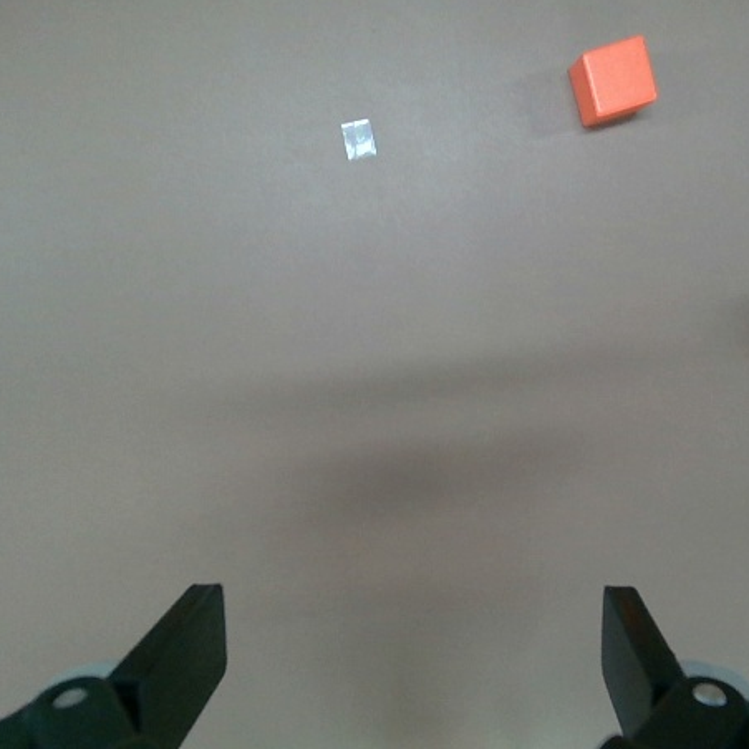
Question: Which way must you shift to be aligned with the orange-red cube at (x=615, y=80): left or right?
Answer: Right, I think.

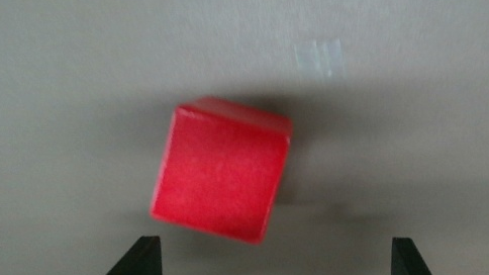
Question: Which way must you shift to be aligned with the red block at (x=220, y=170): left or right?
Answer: Left, I think.

